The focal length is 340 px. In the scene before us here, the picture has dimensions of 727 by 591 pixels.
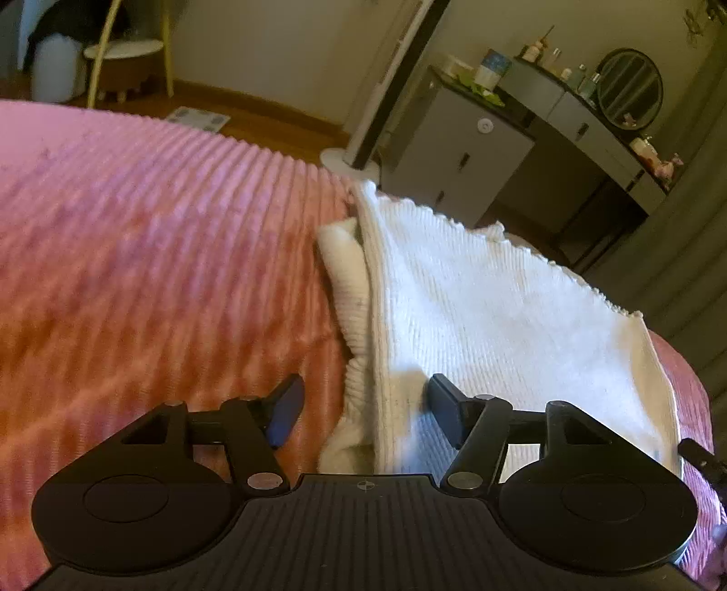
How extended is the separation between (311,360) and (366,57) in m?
1.506

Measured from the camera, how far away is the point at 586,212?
5.054ft

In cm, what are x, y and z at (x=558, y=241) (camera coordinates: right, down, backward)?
(114.4, -34.7, -174.1)

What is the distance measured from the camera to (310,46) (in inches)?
45.90

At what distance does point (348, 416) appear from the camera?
149 mm

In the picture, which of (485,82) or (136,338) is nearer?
(136,338)

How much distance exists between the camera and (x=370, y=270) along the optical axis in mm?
188

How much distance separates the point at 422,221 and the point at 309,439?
192 mm

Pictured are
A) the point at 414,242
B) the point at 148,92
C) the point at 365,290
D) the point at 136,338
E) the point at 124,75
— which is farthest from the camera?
the point at 148,92

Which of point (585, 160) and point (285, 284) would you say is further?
point (585, 160)

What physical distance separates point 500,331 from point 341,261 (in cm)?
12.0

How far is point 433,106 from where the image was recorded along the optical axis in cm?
96.4

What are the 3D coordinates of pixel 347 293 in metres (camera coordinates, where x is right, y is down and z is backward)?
(-0.009, -0.004, -0.183)

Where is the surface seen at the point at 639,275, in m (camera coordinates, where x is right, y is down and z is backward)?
(1.231, -0.114, -1.147)

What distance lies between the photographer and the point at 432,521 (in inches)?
1.97

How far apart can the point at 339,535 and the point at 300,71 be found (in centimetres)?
163.8

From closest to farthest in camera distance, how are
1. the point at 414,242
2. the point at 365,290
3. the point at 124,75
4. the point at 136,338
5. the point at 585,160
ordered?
the point at 136,338
the point at 365,290
the point at 414,242
the point at 124,75
the point at 585,160

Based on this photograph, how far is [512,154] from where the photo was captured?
3.464ft

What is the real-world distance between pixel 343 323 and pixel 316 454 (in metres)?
0.070

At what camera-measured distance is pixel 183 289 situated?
0.545ft

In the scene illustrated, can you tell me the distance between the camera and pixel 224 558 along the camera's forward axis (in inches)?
1.57

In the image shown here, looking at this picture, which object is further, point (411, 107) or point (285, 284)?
point (411, 107)

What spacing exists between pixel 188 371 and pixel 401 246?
0.158 m
